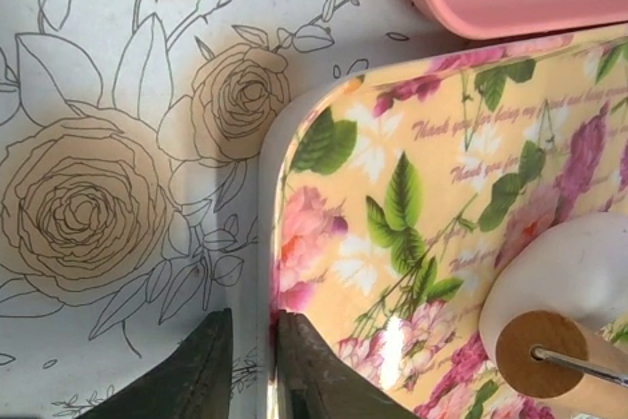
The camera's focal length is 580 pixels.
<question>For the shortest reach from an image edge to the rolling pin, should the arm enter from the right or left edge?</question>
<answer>right</answer>
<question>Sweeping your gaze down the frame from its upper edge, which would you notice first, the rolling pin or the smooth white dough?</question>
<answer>the smooth white dough</answer>
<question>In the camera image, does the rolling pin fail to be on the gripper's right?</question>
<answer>no</answer>
